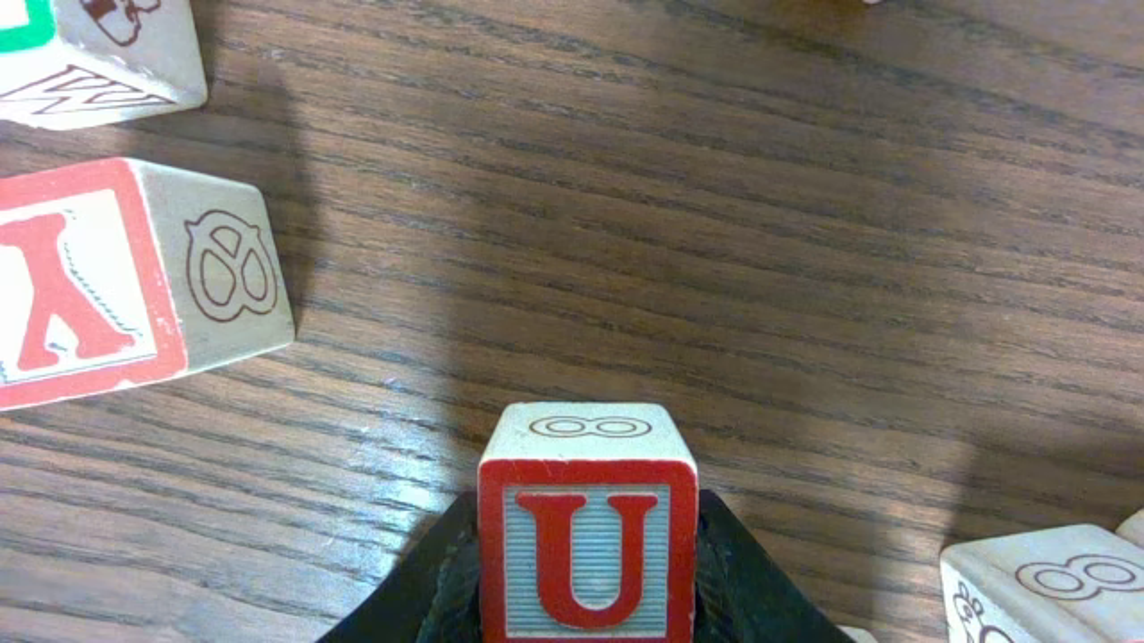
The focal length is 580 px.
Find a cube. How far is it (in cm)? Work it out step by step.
Position in the image: (590, 479)
Opposite edges: (479, 522), (696, 522)
Span in the image = 696 - 479 = 217 px
True span ≈ 3.0 cm
Distance = focal length * true span / span in the image = 580 * 3.0 / 217 = 8.0 cm
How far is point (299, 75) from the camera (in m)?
0.10
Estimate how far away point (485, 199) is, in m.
0.11
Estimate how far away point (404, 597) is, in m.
0.07
